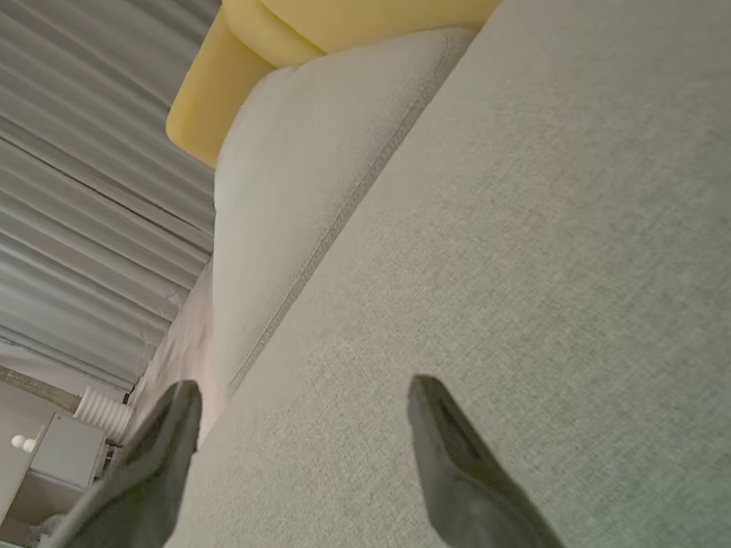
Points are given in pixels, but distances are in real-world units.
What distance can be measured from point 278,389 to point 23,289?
4.109 m

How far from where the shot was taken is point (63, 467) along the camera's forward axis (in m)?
2.529

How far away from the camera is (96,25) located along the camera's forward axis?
327.5cm

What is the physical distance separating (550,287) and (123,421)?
3.668m

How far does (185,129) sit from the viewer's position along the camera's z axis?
2.756 metres

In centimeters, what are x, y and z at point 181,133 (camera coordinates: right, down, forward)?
(-97.6, -74.2, 275.5)

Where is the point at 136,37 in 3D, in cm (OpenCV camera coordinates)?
(-146.2, -150.6, 335.3)

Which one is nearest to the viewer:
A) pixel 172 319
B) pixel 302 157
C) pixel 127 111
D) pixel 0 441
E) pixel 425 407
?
pixel 425 407

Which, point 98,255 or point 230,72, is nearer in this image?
point 230,72

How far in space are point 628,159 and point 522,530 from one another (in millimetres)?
175

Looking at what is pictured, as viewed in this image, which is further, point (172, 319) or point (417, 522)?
point (172, 319)

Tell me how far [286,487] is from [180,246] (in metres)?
3.799

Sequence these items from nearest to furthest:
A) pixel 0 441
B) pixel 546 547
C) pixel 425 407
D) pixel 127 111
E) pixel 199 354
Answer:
1. pixel 546 547
2. pixel 425 407
3. pixel 199 354
4. pixel 0 441
5. pixel 127 111

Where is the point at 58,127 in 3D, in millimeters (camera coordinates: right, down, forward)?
(-2052, -994, 3374)

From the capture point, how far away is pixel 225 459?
14.73 inches

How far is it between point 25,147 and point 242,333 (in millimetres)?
3558

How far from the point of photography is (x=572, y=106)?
25.3 cm

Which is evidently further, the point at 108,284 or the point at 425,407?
the point at 108,284

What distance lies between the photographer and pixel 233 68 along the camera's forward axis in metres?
2.694

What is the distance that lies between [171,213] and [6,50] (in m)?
1.401

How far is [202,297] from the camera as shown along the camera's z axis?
3281 millimetres

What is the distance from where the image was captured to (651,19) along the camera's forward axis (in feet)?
0.799

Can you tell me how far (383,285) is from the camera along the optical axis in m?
0.304
